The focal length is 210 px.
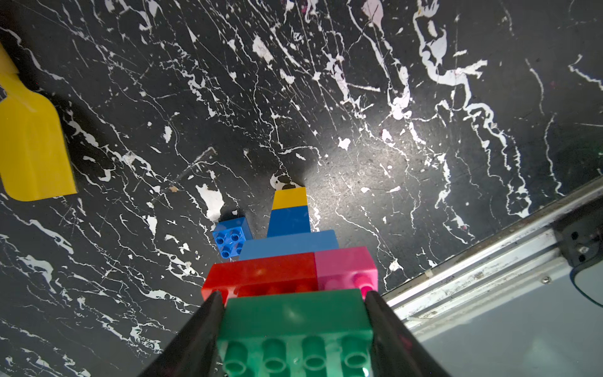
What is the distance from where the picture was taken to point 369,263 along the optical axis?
112 mm

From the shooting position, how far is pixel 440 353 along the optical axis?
30.2cm

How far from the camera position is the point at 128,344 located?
301 mm

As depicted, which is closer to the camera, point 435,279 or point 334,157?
point 334,157

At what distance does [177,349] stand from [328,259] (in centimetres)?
7.8

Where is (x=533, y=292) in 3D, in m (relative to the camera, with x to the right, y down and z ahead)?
(0.298, 0.125, 0.261)

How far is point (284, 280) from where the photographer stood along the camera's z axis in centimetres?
10.8

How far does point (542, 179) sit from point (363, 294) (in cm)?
24.8

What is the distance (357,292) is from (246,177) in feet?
0.494

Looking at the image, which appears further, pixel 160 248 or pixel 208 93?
pixel 160 248

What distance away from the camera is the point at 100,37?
170 mm

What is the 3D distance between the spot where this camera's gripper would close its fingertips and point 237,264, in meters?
0.043

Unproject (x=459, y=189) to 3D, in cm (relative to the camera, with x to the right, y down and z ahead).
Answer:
(17.0, 0.5, 21.6)

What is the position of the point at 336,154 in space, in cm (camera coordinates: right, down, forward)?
(4.0, -2.7, 20.3)

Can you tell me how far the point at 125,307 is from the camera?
0.902 ft

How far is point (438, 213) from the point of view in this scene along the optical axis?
22.6cm

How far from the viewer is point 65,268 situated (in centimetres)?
25.3

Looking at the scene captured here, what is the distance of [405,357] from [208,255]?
22.7 cm

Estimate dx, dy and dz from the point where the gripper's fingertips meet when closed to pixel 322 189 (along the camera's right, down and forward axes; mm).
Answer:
(29, -45, 121)

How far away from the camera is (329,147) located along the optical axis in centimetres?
20.1

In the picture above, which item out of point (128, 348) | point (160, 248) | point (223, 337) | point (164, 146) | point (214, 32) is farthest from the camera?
point (128, 348)

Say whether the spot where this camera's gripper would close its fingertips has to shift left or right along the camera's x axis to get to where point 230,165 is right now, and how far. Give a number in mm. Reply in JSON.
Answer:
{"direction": "left", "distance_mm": 63}

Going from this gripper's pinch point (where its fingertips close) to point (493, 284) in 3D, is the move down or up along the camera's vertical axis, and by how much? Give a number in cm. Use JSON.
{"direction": "down", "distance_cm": 6.6}

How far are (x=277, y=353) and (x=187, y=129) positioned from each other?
0.184m

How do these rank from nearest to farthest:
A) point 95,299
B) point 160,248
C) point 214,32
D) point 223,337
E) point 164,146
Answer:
1. point 223,337
2. point 214,32
3. point 164,146
4. point 160,248
5. point 95,299

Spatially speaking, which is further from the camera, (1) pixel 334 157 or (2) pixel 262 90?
(1) pixel 334 157

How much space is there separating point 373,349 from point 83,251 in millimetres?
322
